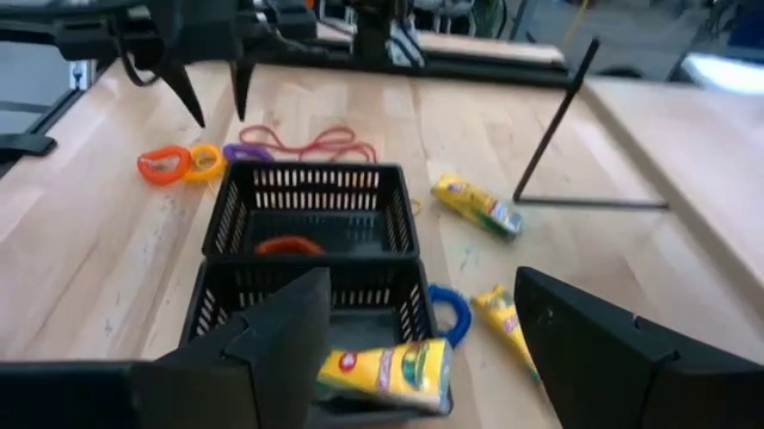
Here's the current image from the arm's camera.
**Question:** Along the approach axis only, how far from the fingertips to the yellow packet at (388, 371) (inches)? Round it. Reply in plain English.
**Answer:** 3 inches ahead.

**Question:** How do I reposition the tool tip sideways and up or down so it's aimed at the yellow packet at (388, 371) (inches)? Round it. Reply in plain English.
**Answer:** 0 inches left and 4 inches down in the gripper's own frame.

